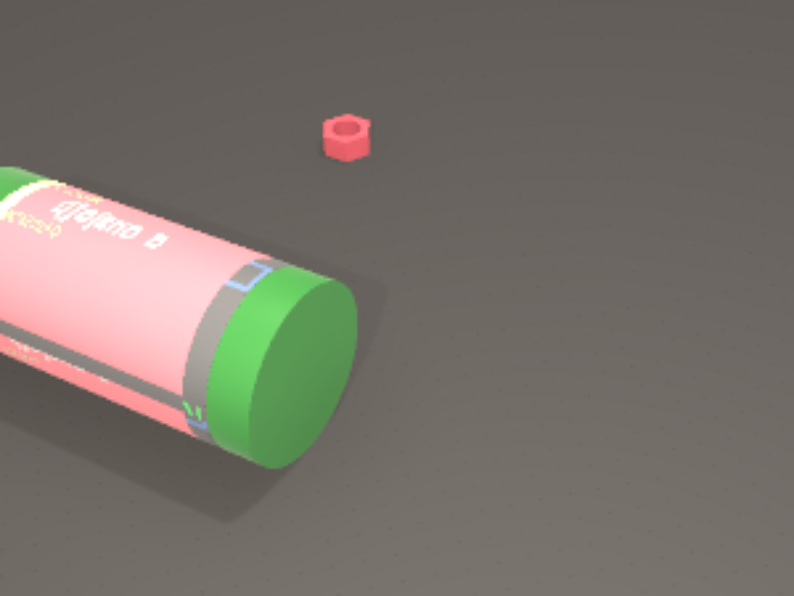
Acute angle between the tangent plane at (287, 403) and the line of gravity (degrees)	0
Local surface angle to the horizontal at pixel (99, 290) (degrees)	36
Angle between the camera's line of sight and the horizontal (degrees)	42
